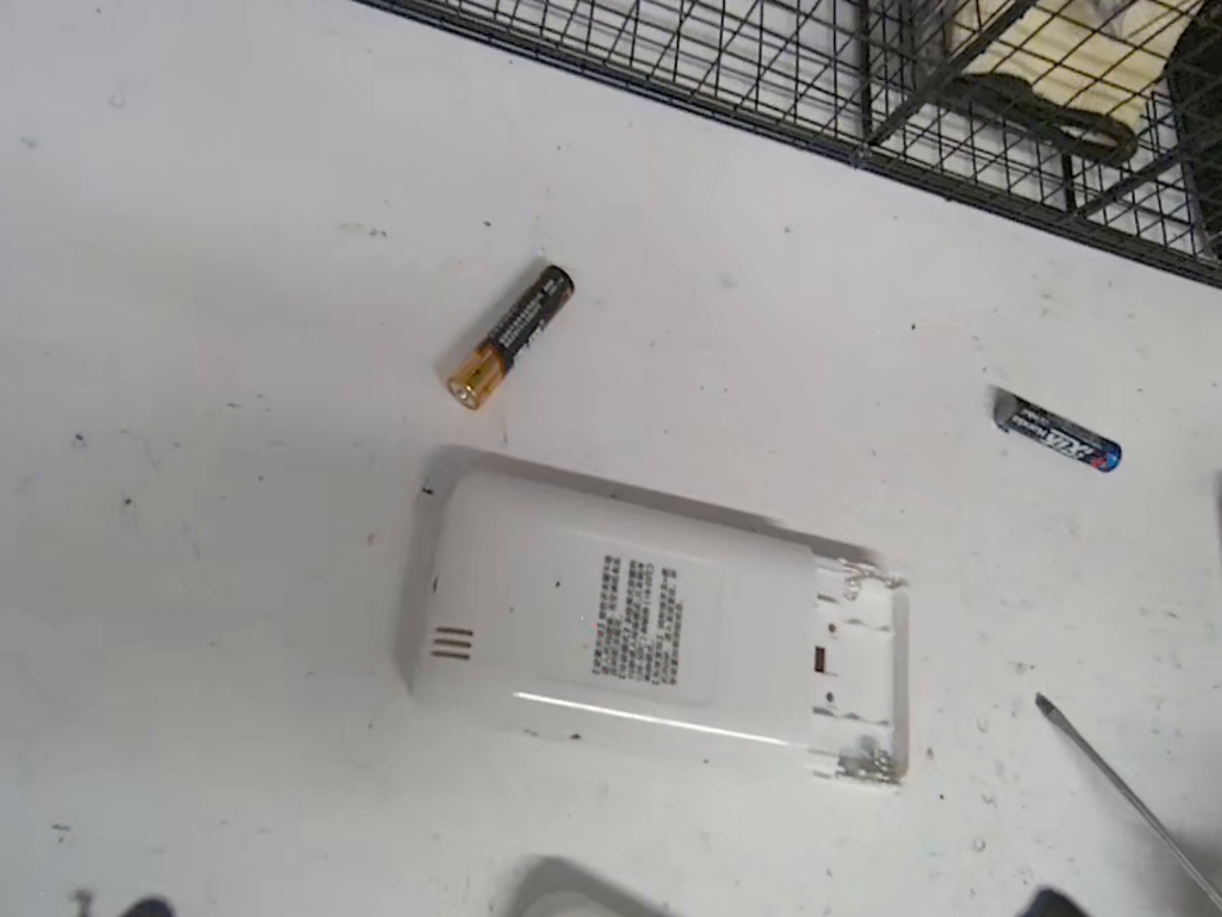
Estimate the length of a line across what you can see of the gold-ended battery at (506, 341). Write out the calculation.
Physical size ≈ 4.4 cm
Opposite edges: (456, 400), (566, 273)
Size in the image = √((566 - 456)² + (400 - 273)²) = 168 px
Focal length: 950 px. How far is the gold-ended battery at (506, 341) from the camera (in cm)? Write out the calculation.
Distance = focal length × physical size / size in the image = 950 × 4.4 / 168 = 24.9 cm
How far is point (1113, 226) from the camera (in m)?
0.347
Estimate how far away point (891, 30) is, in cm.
33.6
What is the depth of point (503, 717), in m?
0.207
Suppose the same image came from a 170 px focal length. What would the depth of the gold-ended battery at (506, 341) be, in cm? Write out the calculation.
Distance = focal length × physical size / size in the image = 170 × 4.4 / 168 = 4.5 cm
